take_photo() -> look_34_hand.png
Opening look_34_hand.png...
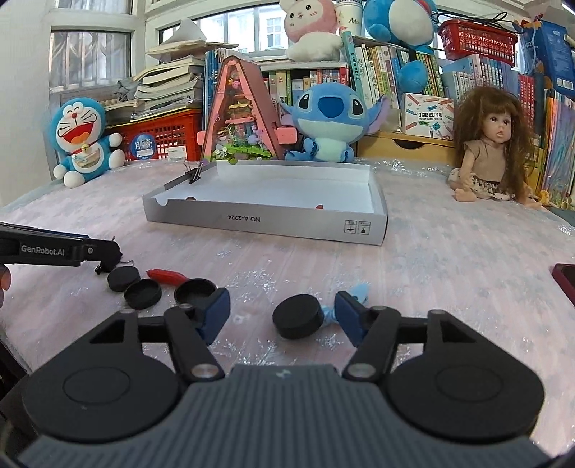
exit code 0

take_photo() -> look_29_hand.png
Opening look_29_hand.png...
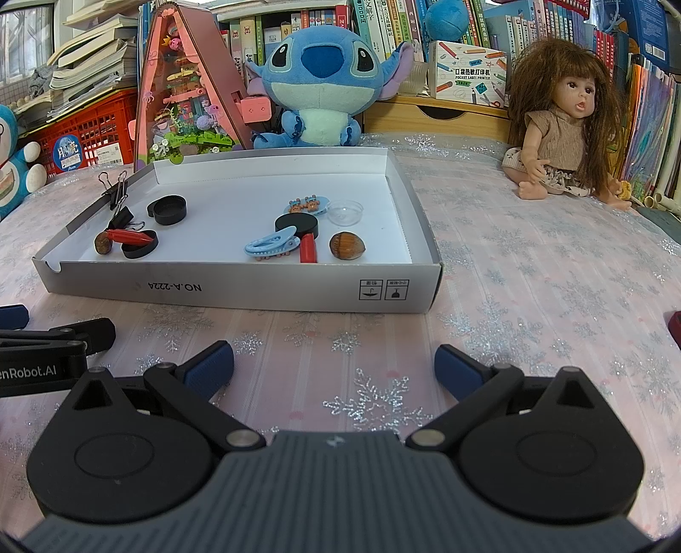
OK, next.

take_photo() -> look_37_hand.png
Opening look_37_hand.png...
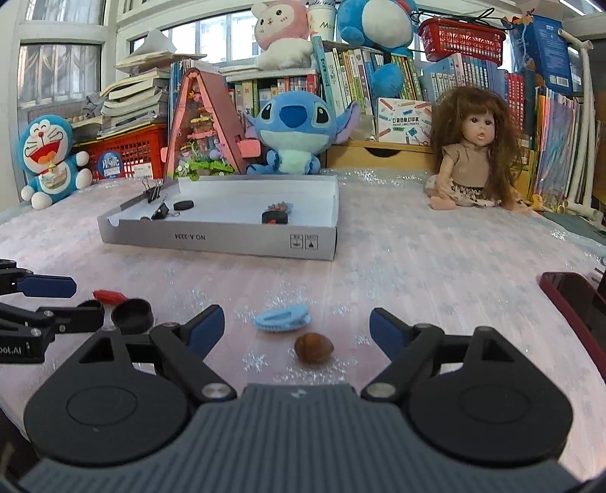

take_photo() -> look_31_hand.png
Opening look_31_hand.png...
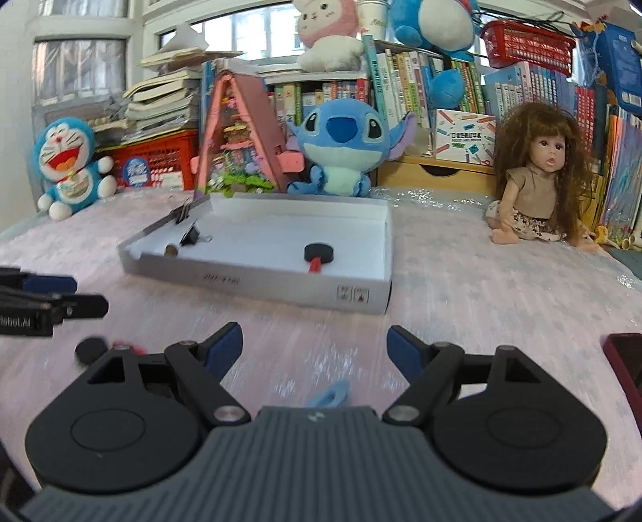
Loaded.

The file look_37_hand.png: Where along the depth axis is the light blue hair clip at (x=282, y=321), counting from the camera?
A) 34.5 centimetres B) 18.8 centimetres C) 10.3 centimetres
B
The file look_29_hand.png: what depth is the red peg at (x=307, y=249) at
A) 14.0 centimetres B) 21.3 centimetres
B
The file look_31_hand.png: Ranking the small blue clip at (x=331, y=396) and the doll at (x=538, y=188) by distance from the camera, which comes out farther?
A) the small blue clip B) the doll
B
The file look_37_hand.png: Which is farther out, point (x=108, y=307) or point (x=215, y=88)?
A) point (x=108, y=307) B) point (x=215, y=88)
B
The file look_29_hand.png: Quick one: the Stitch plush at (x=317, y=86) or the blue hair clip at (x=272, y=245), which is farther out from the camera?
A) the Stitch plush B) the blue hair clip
A
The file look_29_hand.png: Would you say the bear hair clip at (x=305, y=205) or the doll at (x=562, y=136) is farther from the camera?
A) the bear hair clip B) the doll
B
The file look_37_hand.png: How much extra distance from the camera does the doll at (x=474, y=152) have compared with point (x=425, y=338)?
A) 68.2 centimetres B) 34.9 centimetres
B
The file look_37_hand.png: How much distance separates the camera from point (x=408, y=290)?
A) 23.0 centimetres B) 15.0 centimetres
A
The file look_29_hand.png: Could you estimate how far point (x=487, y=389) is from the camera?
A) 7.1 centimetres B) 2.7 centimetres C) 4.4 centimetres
A
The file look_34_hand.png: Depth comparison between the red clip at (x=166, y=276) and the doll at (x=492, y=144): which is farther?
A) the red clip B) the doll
B
